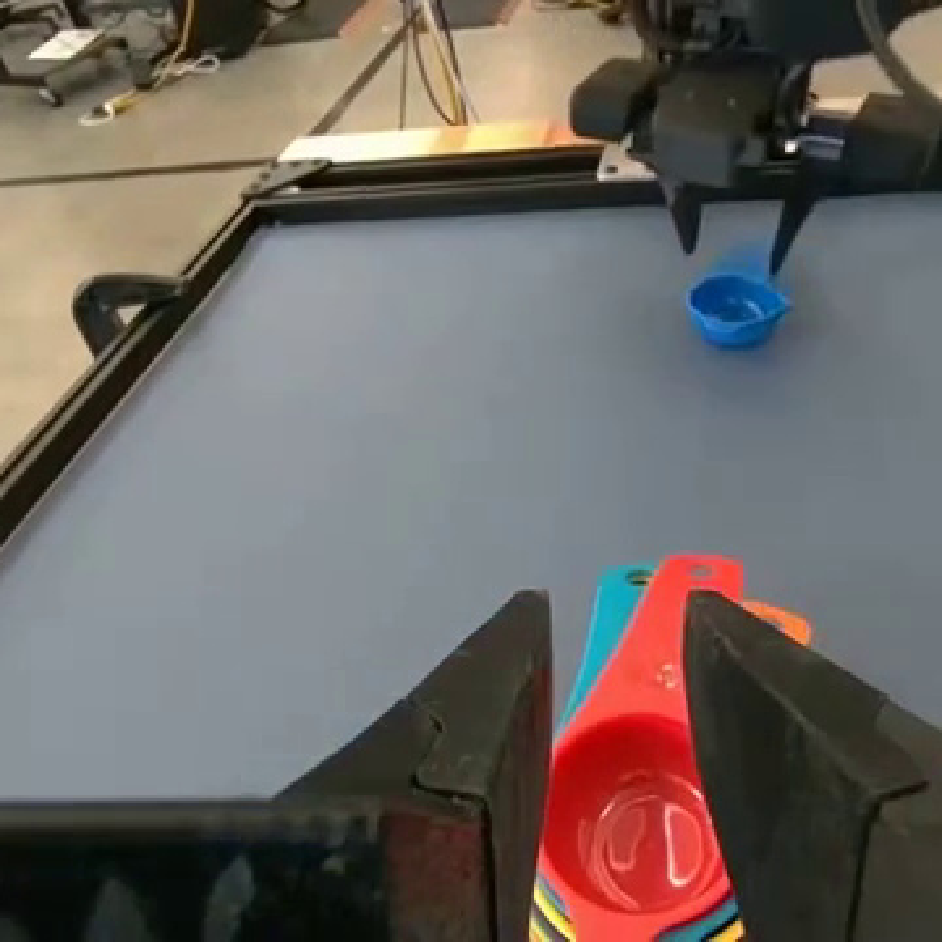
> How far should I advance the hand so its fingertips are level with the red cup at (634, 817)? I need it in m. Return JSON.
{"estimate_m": 0.093}
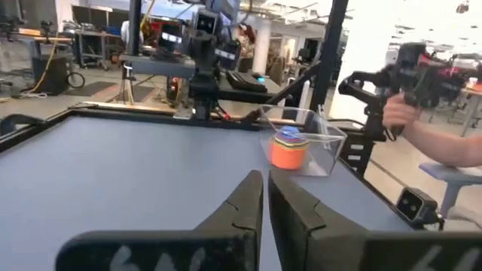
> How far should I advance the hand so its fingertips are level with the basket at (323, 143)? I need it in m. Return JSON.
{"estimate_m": 0.366}
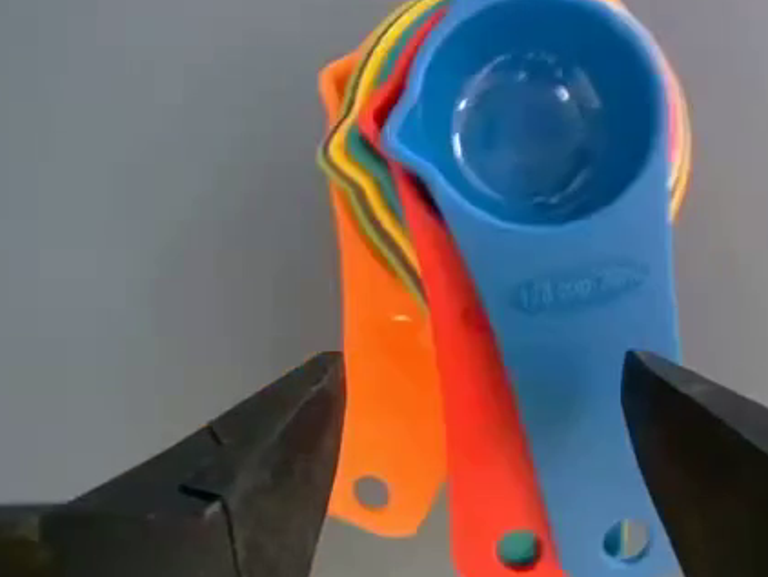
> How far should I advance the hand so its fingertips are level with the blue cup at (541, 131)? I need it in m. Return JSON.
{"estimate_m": 0.036}
